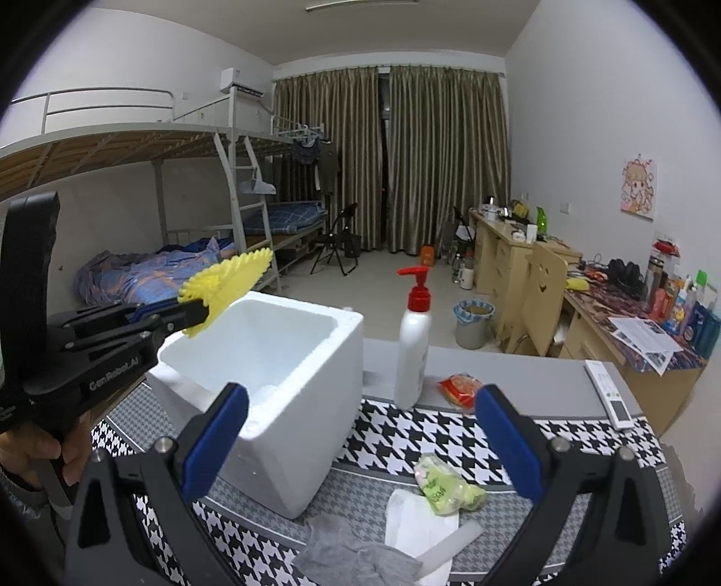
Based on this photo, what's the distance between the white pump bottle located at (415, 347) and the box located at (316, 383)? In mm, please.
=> approx 155 mm
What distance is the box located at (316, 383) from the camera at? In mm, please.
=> Its depth is about 209 mm.
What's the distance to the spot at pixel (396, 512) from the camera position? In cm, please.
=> Close to 22.5 cm.
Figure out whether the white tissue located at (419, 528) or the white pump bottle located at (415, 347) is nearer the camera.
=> It's the white tissue.
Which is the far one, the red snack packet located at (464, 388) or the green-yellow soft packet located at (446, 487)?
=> The red snack packet, by depth.
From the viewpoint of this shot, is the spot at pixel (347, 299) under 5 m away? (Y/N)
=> Y.
